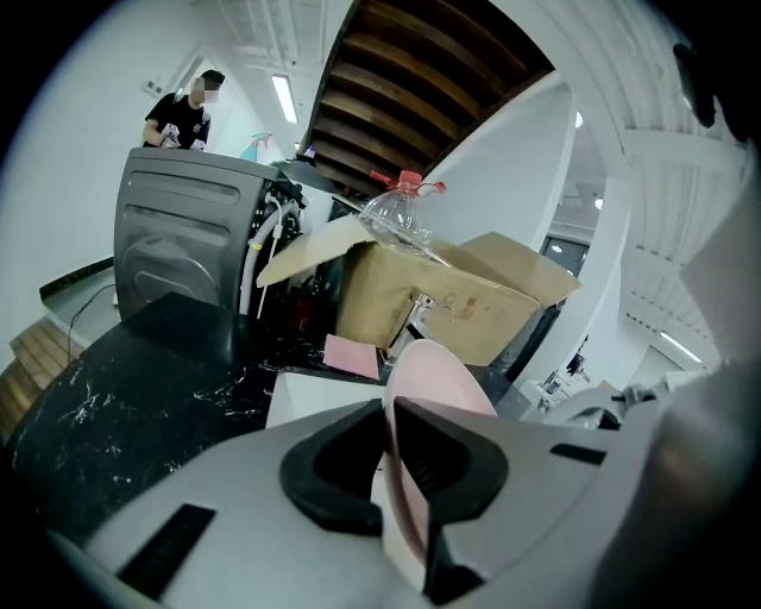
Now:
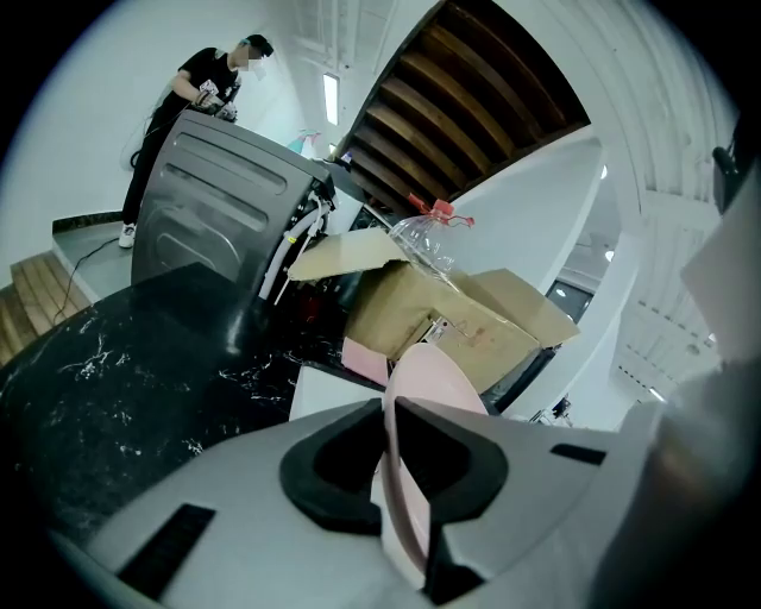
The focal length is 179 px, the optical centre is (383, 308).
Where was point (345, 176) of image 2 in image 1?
[310, 171]
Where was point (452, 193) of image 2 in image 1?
[426, 165]
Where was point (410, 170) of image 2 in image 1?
[379, 151]
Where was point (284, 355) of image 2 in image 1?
[259, 365]
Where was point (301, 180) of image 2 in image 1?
[253, 184]
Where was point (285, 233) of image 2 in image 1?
[250, 242]
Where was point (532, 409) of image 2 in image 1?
[545, 372]
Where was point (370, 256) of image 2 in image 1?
[336, 244]
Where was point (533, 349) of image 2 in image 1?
[534, 310]
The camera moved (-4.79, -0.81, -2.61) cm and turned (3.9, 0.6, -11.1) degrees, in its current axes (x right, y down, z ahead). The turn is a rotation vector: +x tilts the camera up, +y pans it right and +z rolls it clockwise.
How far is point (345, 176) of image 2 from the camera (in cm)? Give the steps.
Match in image 1: (310, 171)
Lens distortion: too large to triangulate
Depth ≈ 97.0 cm
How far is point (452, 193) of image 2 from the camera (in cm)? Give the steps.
Match in image 1: (426, 165)
Lens distortion: too large to triangulate
Depth ≈ 167.0 cm
